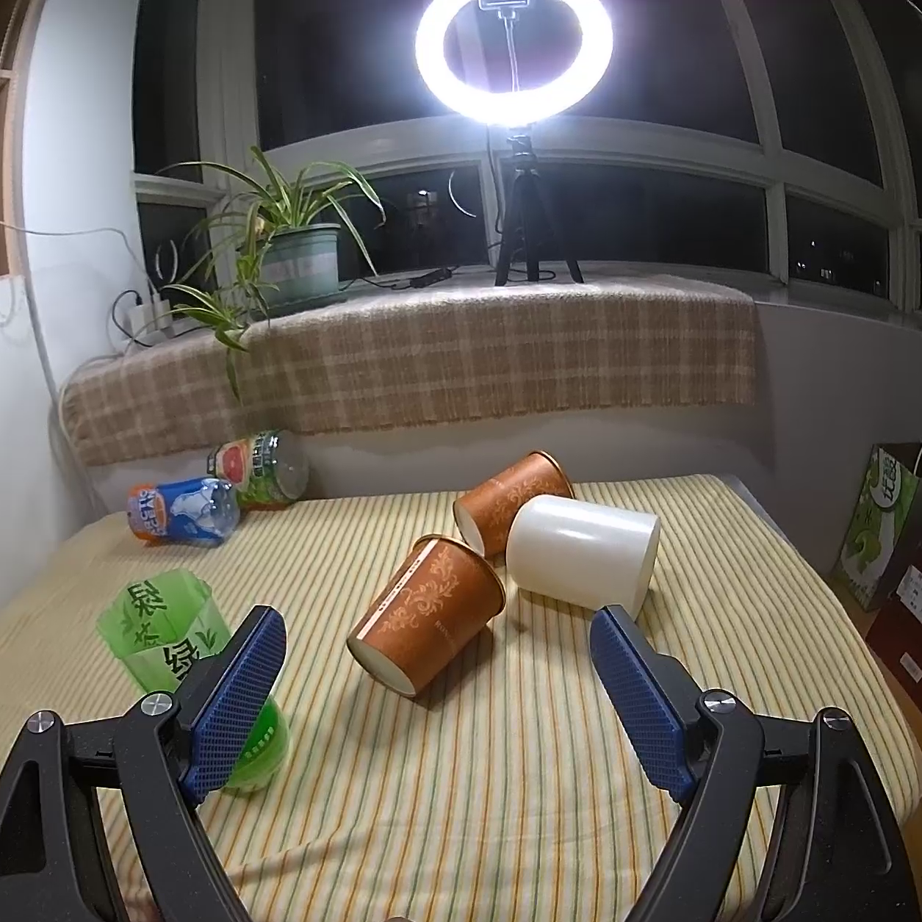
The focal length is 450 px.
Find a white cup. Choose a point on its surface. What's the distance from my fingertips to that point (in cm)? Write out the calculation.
Where the fingertips would meet: at (442, 612), depth ≈ 12.9 cm
White cup: at (575, 552), depth ≈ 27.3 cm
Forward = object depth - fingertip depth = 27.3 - 12.9 = 14.4 cm
Right of the fingertips ≈ 8.5 cm
Down from the fingertips ≈ 0.4 cm
Distance = √(forward² + right² + down²) = √(14.4² + 8.5² + 0.4²) = 16.7 cm
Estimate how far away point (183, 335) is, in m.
0.669
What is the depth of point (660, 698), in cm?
7.3
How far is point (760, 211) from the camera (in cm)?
90.6
